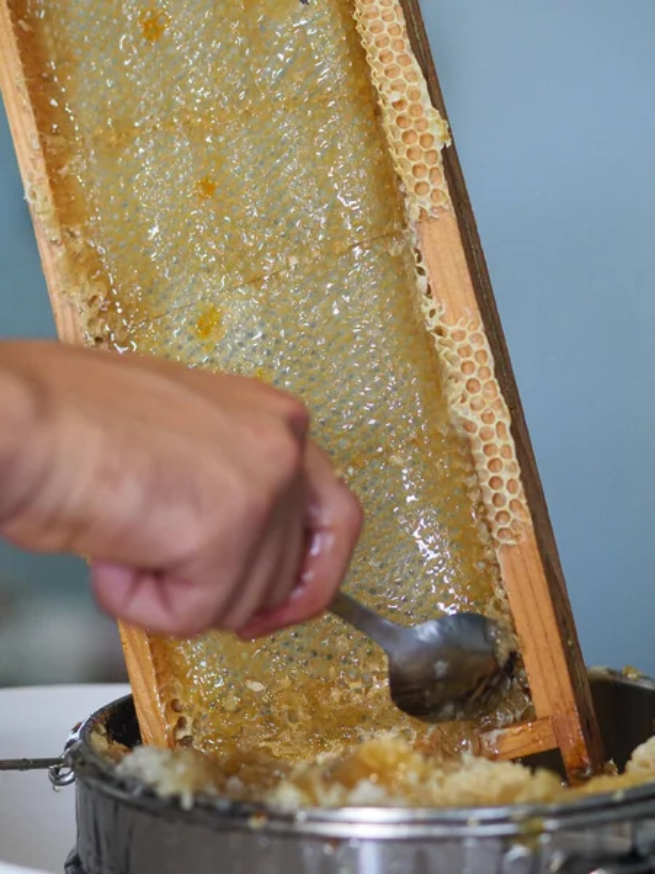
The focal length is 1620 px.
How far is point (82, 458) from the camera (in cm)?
45.7
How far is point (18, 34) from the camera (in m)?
0.69
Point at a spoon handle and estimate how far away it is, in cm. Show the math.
Pixel: (368, 621)
Endpoints: (335, 599), (399, 643)
Size in the image = √((399 - 335)² + (643 - 599)²) = 78 px
Actual size ≈ 3.0 cm
Depth = focal length · actual size / size in the image = 1620 · 3.0 / 78 = 62.3 cm
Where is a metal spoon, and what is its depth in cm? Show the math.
Pixel: (435, 660)
Endpoints: (331, 609), (497, 686)
Size in the image = √((497 - 331)² + (686 - 609)²) = 183 px
Actual size ≈ 7.3 cm
Depth = focal length · actual size / size in the image = 1620 · 7.3 / 183 = 64.6 cm
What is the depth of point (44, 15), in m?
0.70
